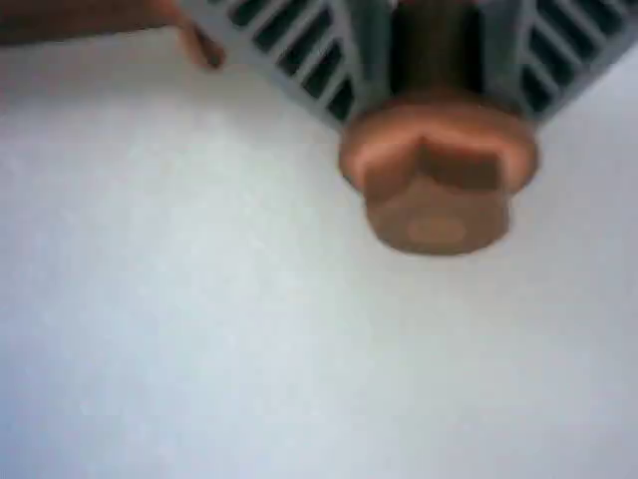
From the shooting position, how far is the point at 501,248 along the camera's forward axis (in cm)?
12.0

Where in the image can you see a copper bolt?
[438, 184]

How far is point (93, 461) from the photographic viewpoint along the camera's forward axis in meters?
0.16

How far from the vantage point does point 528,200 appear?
114mm

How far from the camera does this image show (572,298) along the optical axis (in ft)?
0.42
